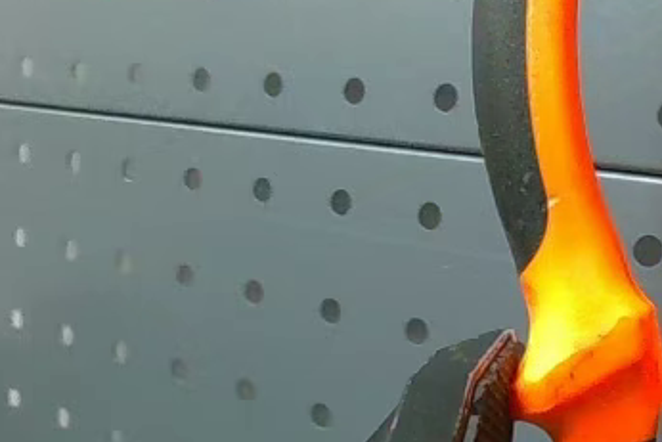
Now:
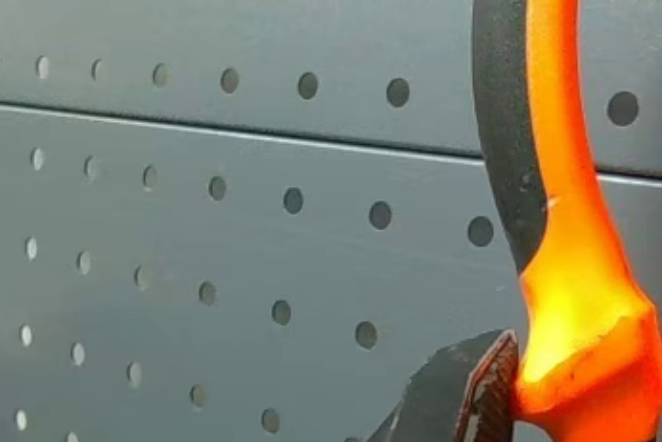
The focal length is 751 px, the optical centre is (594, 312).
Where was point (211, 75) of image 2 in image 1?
[184, 74]
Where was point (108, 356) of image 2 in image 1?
[95, 338]
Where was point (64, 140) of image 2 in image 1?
[47, 135]
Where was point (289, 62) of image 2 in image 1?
[257, 62]
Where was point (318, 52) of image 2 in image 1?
[282, 54]
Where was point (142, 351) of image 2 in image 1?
[127, 330]
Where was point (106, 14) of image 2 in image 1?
[84, 16]
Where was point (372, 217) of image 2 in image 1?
[334, 204]
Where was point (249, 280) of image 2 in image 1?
[225, 263]
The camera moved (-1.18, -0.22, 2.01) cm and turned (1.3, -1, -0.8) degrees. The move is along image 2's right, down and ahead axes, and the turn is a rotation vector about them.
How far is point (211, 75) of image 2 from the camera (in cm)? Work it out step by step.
Same point in image 1: (184, 74)
Lens distortion: too large to triangulate
Estimated depth ≈ 20.4 cm
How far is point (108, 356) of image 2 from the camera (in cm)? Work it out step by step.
Same point in image 1: (95, 338)
Lens distortion: too large to triangulate
Estimated depth ≈ 22.9 cm
